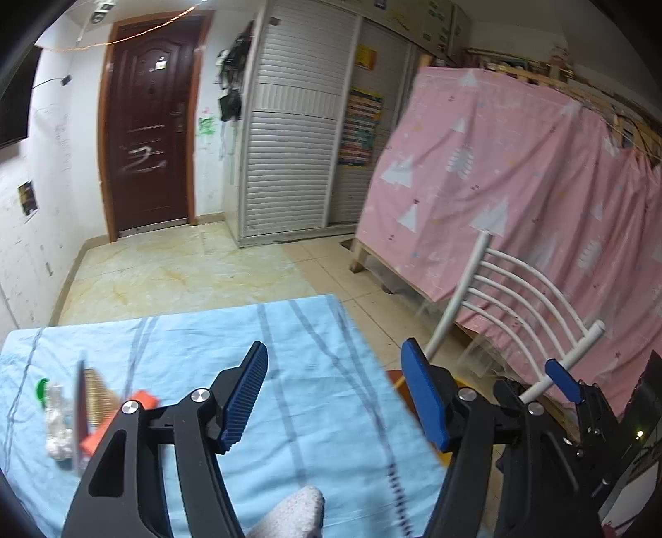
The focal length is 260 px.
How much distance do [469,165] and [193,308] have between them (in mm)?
1681

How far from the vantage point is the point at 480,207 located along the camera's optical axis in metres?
1.065

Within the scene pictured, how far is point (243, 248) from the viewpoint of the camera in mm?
1883

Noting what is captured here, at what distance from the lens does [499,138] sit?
899 mm

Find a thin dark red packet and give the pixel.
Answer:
(81,414)

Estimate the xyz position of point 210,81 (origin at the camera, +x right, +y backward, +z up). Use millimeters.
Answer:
(-995, -1410, 1639)

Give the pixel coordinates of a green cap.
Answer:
(40, 389)

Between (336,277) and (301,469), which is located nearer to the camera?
(301,469)

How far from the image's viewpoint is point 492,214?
1.012 meters

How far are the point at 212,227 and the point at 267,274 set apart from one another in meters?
0.897

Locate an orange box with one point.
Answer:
(145, 404)

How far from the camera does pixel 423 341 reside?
1389 millimetres

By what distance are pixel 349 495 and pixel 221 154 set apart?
2354mm

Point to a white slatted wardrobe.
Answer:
[290,145]

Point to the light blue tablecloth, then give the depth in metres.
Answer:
[310, 414], 0.217 metres

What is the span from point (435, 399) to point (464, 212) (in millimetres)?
1288

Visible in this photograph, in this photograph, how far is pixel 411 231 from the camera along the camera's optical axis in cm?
135.0

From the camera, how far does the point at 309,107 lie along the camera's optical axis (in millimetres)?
1490

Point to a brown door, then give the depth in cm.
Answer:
(145, 124), 136.0 cm

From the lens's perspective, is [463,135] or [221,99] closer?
[463,135]

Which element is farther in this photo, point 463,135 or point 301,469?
point 463,135

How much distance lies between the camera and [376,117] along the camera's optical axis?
184.3 cm

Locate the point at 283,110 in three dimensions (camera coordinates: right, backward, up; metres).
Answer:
(-0.331, -1.416, 1.162)
